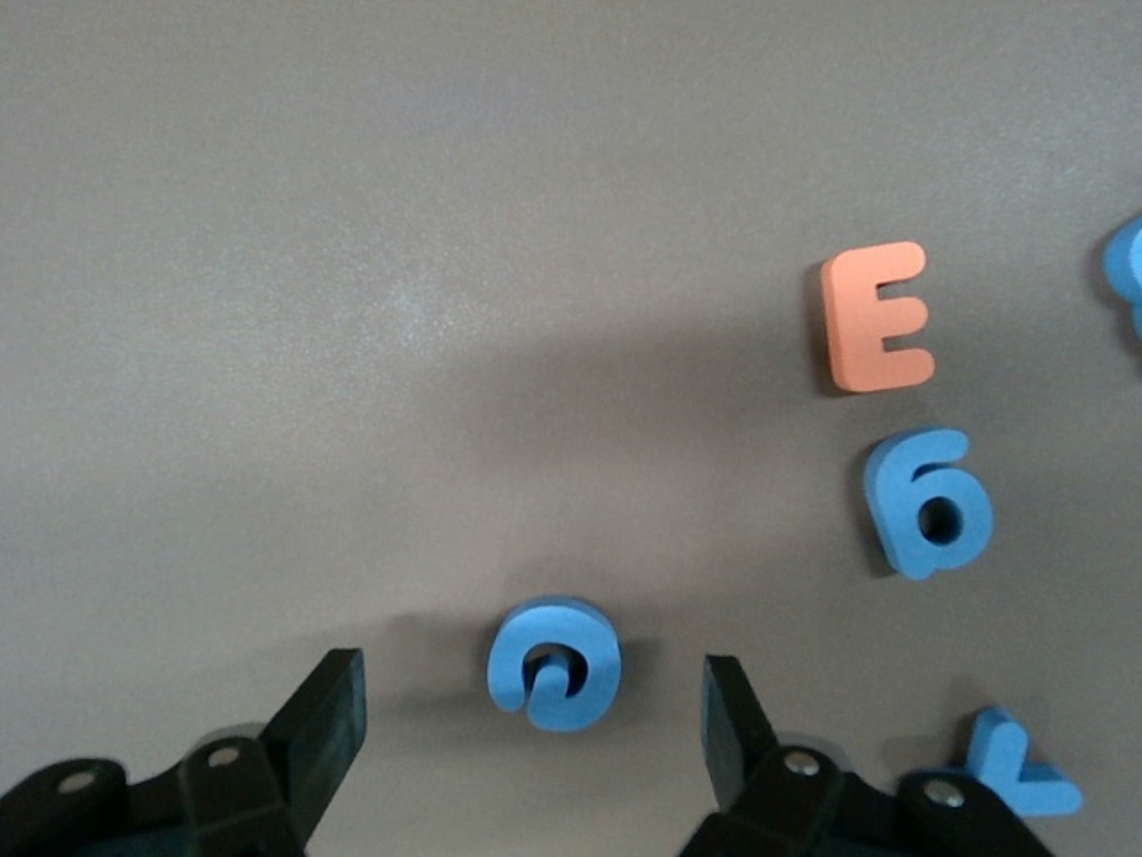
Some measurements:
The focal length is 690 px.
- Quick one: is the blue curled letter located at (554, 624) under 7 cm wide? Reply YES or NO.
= YES.
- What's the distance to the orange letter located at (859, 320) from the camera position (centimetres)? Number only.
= 15.3
